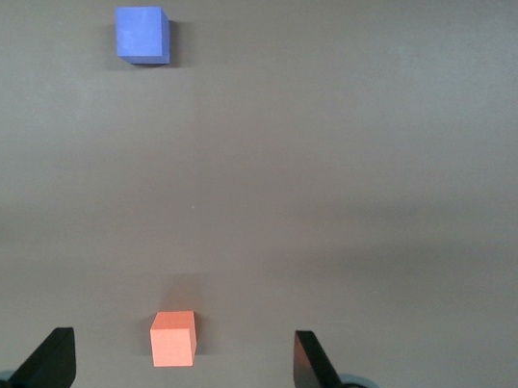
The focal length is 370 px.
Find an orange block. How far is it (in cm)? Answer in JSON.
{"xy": [172, 339], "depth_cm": 56.6}
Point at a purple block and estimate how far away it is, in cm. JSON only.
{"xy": [142, 34], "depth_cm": 47.9}
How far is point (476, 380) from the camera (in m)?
0.618
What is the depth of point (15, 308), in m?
0.632
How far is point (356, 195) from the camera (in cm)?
56.8
